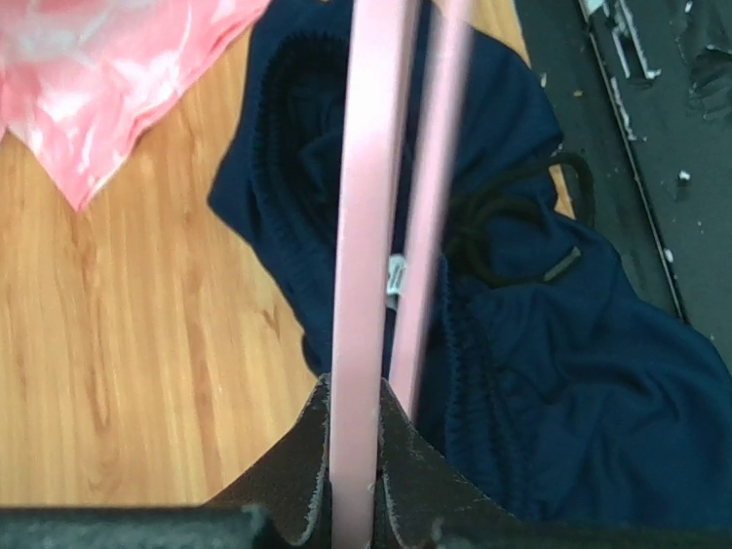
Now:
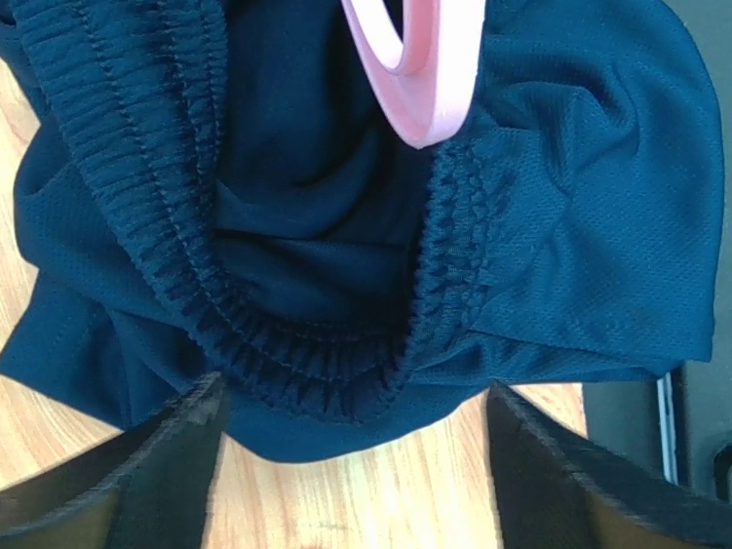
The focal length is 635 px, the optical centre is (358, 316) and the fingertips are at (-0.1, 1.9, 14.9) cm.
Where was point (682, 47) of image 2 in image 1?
[702, 351]
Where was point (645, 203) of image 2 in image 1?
[683, 453]
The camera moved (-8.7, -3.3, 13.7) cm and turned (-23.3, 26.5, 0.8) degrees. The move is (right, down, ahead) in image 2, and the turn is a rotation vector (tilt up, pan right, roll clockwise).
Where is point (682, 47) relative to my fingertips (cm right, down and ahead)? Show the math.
In image 1: (702, 351)
Lens distortion: small
Corrected for the turn = (702, 351) rotated by (23.3, -26.5, -0.8) degrees = (384, 88)
Disparity in x = 384 - 682 = -298 px
Pixels from centre = 384 - 358 = 26 px
Depth = (focal length × move right - pixels from centre × move ahead) / disparity = (635 × (-8.7) - 26 × 13.7) / (-298) = (-5524.5 - 356.2) / (-298) = -5880.7 / (-298) = 19.7 cm
Right of the camera ≈ 10.2 cm
Down from the camera ≈ -8.4 cm
From the fingertips = (right, down, depth) - fingertips = (10.2, -8.4, 19.7) - (-0.1, 1.9, 14.9) = (10.3, -10.3, 4.8) cm
Would the fingertips close on that exact spot? no
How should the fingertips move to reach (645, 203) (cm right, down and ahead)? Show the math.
In image 1: (683, 453)
Lens distortion: small
Corrected for the turn = (683, 453) rotated by (23.3, -26.5, -0.8) degrees = (361, 184)
Disparity in x = 361 - 645 = -284 px
Pixels from centre = 361 - 358 = 3 px
Depth = (focal length × move right - pixels from centre × move ahead) / disparity = (635 × (-8.7) - 3 × 13.7) / (-284) = (-5524.5 - 41.1) / (-284) = -5565.6 / (-284) = 19.6 cm
Right of the camera = (x - centre x) × depth / focal length = (645 - 358) × 19.6 / 635 = 8.9 cm
Down from the camera = (y - centre y) × depth / focal length = (203 - 316) × 19.6 / 635 = -3.5 cm
From the fingertips = (right, down, depth) - fingertips = (8.9, -3.5, 19.6) - (-0.1, 1.9, 14.9) = (9.0, -5.4, 4.7) cm
Would the fingertips close on that exact spot? no
